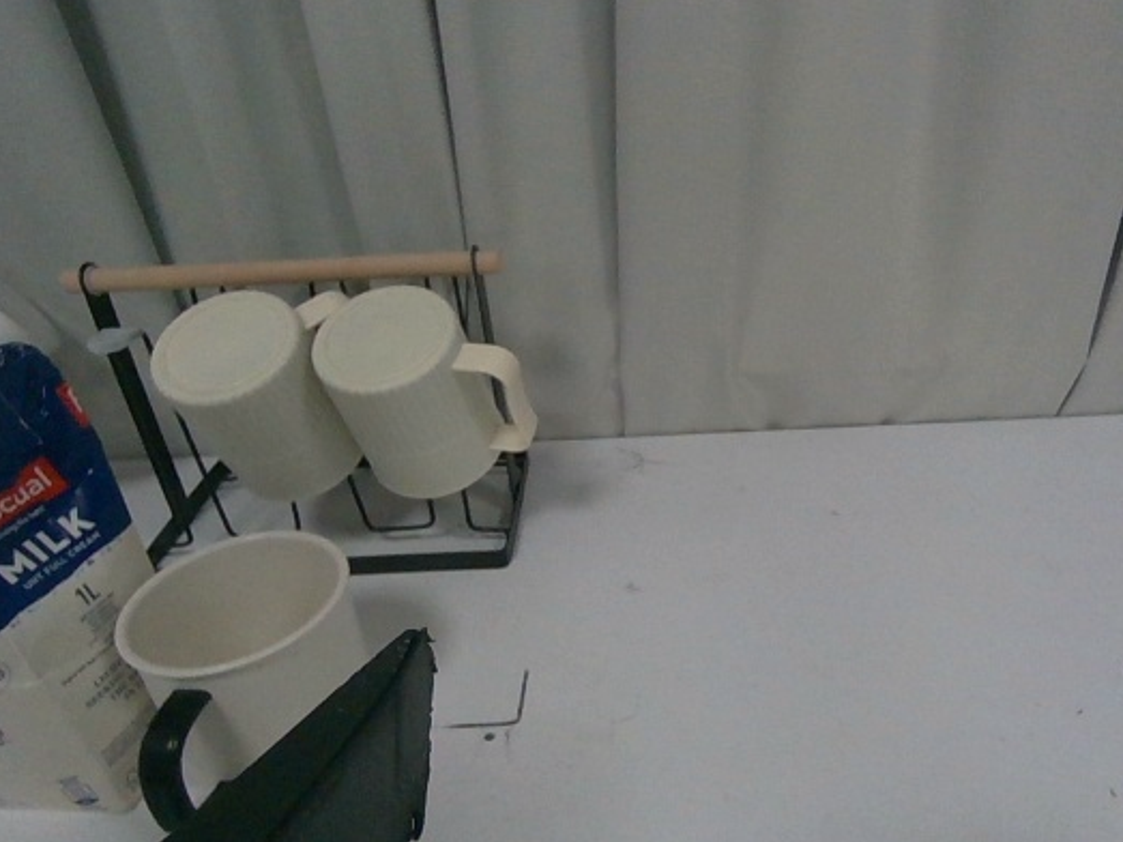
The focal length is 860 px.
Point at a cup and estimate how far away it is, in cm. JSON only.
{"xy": [409, 387], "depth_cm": 42.1}
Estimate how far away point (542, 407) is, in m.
0.64
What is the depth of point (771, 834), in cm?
36.6
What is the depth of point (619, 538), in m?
0.55
